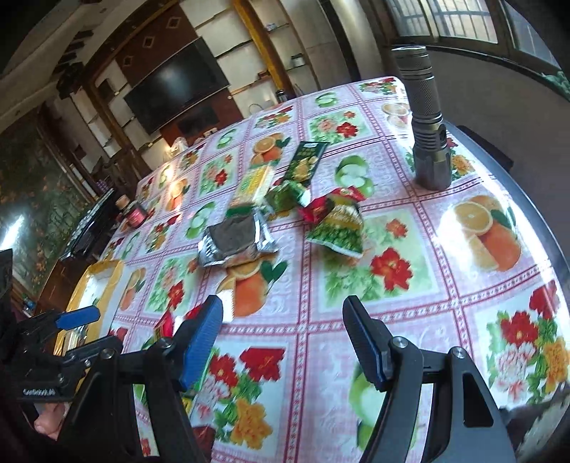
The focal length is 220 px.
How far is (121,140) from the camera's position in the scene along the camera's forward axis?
213.2 cm

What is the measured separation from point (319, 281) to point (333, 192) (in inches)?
3.94

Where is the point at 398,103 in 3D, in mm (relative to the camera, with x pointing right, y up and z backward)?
(206, 244, -292)

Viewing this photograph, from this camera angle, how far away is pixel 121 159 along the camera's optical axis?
4.215 feet

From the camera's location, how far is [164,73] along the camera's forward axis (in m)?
1.593

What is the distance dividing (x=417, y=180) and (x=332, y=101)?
0.869ft

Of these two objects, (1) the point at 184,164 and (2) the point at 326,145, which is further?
(1) the point at 184,164

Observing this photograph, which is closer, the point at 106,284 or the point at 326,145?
the point at 326,145

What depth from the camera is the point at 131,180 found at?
55.13 inches

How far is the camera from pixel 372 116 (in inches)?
11.67

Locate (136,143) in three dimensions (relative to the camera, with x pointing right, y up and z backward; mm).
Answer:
(-1969, 1319, -2287)

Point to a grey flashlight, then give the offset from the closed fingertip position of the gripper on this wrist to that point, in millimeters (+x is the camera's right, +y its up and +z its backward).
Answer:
[425,121], offset (132, 148, -20)

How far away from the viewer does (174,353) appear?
68 mm

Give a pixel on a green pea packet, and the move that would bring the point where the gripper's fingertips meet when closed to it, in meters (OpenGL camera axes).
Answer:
[338,228], offset (0.048, 0.048, -0.059)

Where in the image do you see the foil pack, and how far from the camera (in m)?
(235,242), 0.234 m

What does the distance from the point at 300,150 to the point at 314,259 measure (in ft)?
0.637

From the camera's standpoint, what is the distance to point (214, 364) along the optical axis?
16.9 cm

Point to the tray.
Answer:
(103, 281)

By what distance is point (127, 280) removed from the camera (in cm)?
32.6

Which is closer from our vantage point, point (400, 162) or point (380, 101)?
point (400, 162)

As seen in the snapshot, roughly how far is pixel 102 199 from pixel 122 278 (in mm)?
1976
